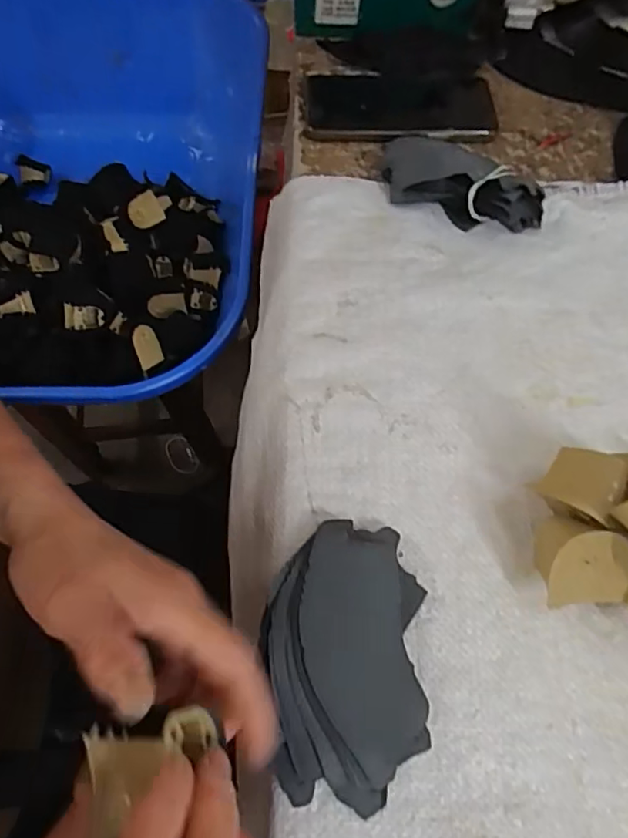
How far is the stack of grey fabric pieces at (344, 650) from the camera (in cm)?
30.1
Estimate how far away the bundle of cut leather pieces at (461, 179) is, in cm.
43.6
